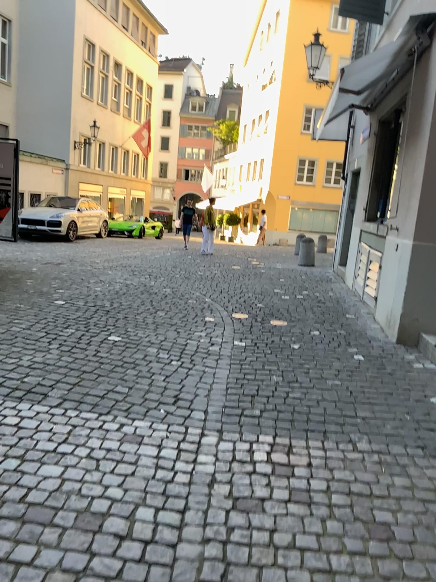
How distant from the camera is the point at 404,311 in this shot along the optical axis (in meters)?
4.65

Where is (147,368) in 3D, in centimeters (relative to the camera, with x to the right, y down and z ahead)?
(-53, 63, 365)

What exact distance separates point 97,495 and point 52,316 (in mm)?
3103

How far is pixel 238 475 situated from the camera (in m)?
2.30

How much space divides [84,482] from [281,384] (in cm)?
177

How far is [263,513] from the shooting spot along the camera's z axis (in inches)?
79.4

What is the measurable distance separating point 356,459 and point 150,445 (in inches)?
42.4

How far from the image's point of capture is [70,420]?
2.66m

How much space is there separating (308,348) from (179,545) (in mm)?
2839

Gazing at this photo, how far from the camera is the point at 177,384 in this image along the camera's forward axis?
11.2 feet

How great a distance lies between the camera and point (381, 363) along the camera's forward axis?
13.3ft

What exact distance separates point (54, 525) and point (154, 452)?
69 centimetres

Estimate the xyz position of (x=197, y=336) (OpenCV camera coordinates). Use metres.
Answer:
(-0.19, 0.50, 4.65)

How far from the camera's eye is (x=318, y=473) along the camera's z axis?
2.36 metres

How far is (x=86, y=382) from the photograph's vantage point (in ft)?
10.6

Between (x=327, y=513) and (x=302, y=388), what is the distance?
144 centimetres

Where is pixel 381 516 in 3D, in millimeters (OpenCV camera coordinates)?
(699, 984, 2049)

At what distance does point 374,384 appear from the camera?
3.57 metres
